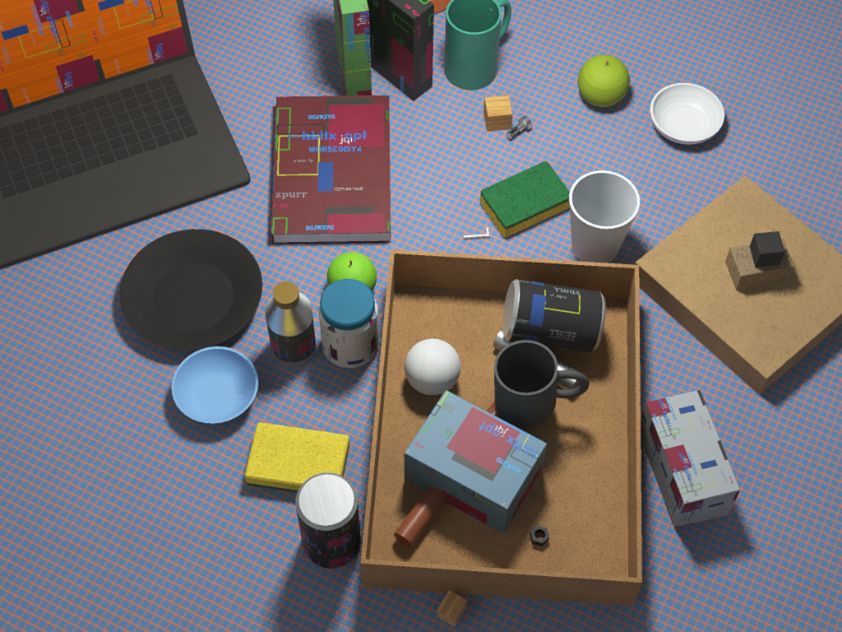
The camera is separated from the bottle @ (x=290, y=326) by 1.65 m.
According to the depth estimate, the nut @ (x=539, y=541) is 1.60 m from the camera.
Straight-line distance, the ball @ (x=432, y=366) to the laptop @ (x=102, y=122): 0.59 m.
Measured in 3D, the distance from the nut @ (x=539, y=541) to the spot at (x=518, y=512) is 0.05 m.
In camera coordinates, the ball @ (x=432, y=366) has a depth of 1.66 m.
